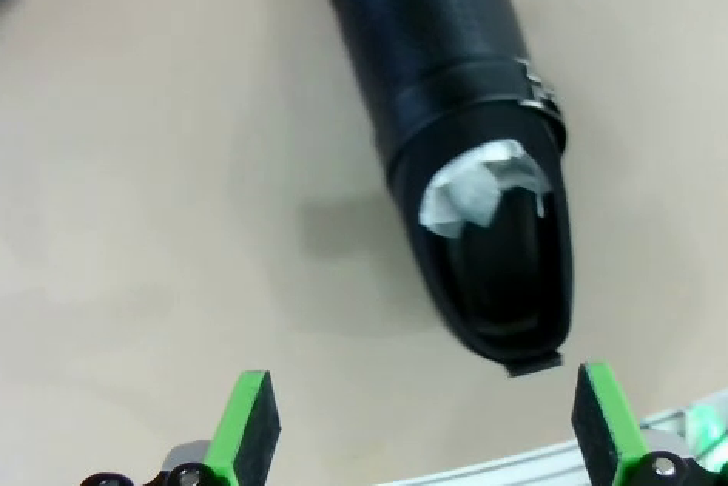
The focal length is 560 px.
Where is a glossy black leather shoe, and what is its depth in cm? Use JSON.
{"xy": [468, 122], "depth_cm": 21.4}
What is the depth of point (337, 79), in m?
0.293
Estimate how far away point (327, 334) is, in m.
0.328
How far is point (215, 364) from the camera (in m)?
0.330
